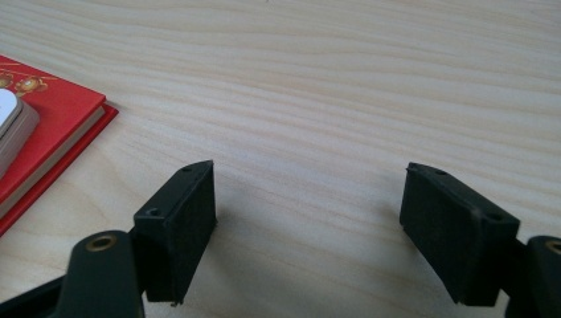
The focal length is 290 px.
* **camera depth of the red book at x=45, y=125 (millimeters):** 112
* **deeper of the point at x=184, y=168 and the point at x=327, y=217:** point at x=327, y=217
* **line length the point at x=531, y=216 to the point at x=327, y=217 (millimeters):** 75
